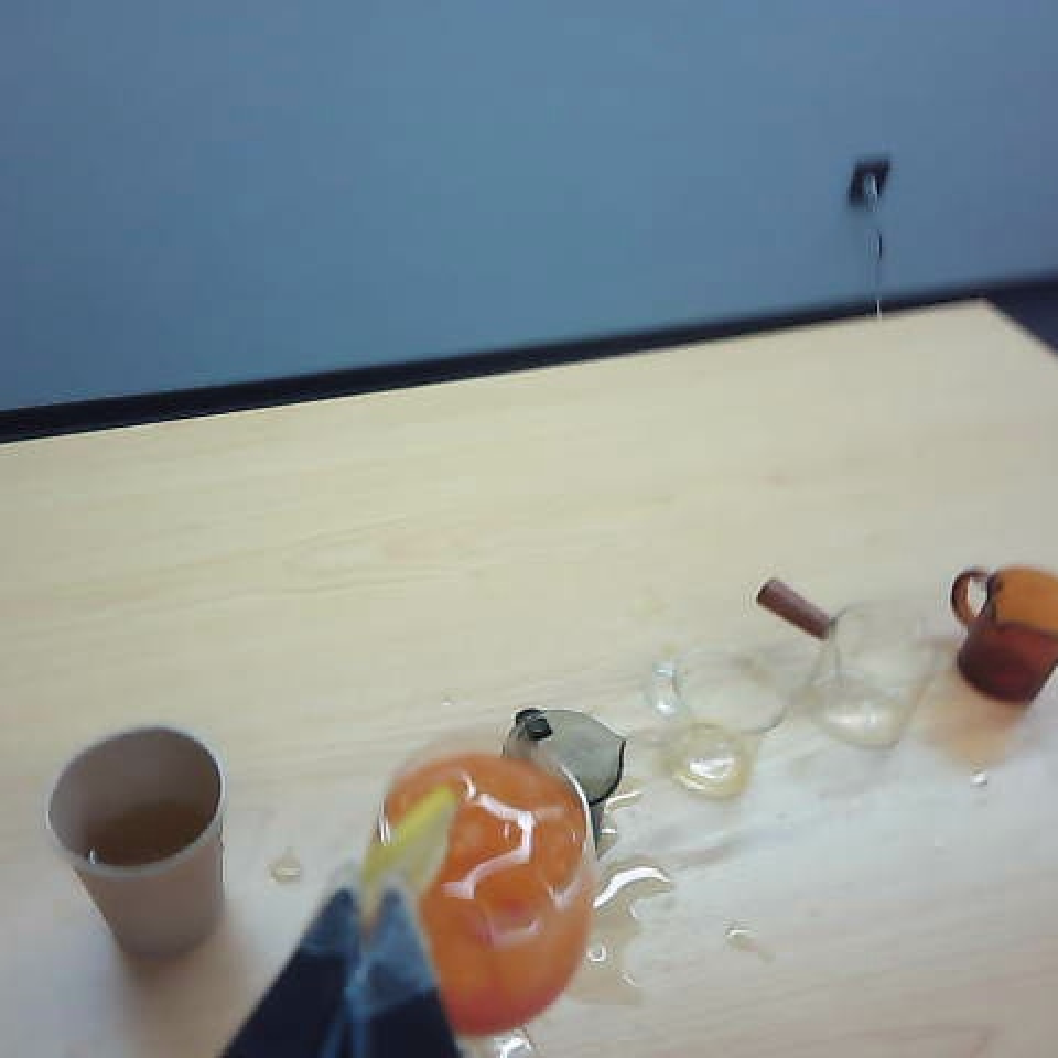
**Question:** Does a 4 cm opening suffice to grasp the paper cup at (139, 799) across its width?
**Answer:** no

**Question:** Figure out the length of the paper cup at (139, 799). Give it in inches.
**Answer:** 4.0

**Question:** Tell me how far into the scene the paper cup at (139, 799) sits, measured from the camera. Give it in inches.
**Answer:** 18.5

